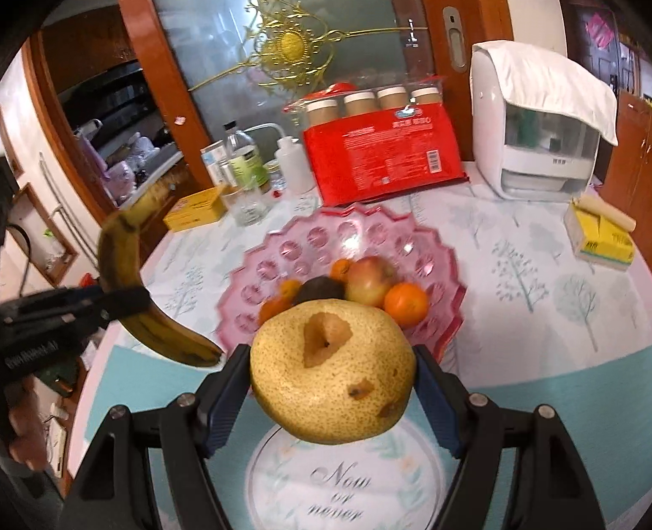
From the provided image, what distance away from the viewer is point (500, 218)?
36.4 cm

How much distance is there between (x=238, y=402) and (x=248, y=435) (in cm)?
20.8

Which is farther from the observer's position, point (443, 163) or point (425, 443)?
point (443, 163)

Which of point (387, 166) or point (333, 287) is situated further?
point (387, 166)

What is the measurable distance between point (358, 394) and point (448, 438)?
0.117 ft

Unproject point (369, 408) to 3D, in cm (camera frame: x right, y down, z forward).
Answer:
(1.5, 5.0, 8.0)

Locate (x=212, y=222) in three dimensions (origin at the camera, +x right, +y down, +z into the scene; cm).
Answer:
(-27.7, -10.6, 58.4)

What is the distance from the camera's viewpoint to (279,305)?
0.939 feet

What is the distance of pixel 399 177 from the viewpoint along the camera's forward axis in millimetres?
427

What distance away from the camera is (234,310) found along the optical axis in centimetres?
29.3

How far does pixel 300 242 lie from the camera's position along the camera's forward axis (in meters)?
0.369

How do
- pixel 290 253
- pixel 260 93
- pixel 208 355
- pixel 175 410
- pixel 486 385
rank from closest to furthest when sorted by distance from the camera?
1. pixel 175 410
2. pixel 208 355
3. pixel 486 385
4. pixel 290 253
5. pixel 260 93

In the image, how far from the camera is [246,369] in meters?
0.101

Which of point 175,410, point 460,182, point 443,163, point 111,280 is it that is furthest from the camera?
point 460,182

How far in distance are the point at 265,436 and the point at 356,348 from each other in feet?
0.738

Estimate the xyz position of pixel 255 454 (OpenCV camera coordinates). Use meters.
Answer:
(-0.080, 0.206, 0.219)

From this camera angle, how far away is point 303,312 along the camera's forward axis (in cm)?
11.0

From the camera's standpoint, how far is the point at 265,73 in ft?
1.572

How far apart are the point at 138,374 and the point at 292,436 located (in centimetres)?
30.4

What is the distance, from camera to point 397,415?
0.088 m

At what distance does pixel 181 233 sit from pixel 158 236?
0.952 m

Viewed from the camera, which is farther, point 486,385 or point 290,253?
point 290,253

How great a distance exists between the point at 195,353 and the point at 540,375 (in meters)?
0.346
